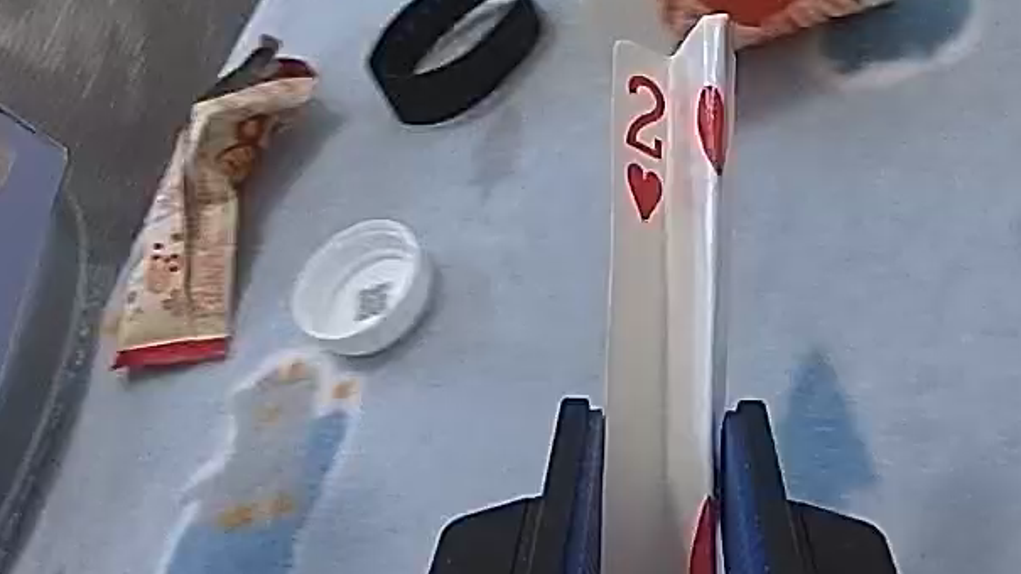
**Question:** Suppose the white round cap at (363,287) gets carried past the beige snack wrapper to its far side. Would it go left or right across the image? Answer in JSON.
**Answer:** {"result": "left"}

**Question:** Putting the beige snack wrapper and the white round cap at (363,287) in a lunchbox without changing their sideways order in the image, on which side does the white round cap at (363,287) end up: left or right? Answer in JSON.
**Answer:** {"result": "right"}

